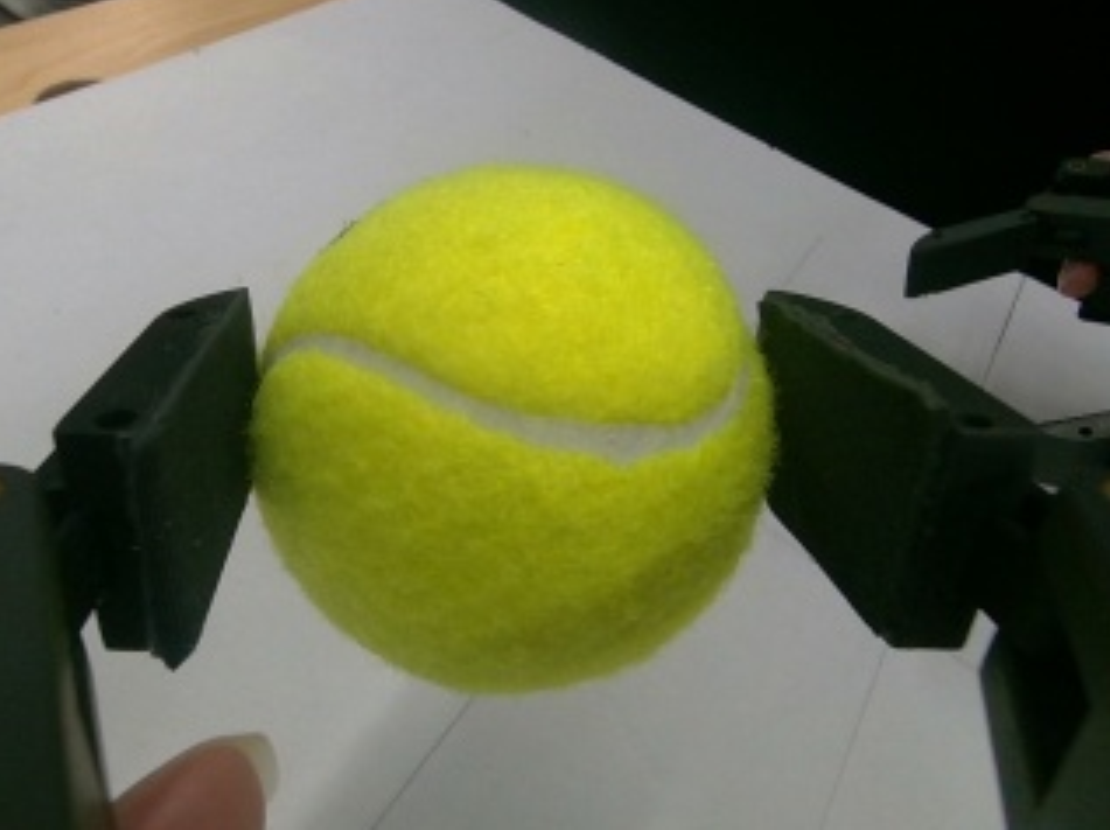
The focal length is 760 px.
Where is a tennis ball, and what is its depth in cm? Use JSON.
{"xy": [512, 429], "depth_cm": 6.5}
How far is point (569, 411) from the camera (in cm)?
6.6
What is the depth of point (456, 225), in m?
0.072
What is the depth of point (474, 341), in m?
0.066
